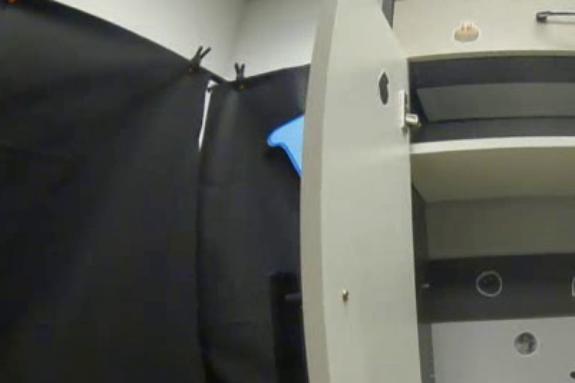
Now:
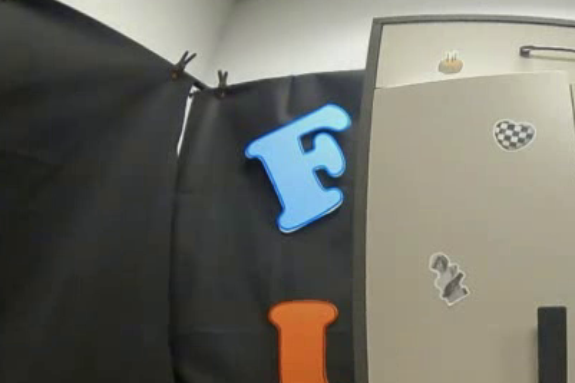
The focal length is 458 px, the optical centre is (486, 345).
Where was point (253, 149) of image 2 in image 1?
[275, 138]
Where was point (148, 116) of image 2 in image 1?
[166, 110]
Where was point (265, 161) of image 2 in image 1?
[288, 148]
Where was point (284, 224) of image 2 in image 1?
hidden
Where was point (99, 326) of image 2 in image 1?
[125, 320]
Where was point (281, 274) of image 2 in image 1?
hidden
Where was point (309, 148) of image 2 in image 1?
hidden
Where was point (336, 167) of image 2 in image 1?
hidden
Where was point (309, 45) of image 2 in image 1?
hidden
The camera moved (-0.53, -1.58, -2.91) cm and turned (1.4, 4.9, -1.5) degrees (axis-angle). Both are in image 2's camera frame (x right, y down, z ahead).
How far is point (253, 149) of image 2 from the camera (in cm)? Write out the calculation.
Match in image 1: (275, 138)
Lens distortion: too large to triangulate
Depth by eye ~ 98.0 cm
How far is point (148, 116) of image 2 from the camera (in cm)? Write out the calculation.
Match in image 1: (166, 110)
Lens distortion: too large to triangulate
Depth by eye ~ 74.9 cm
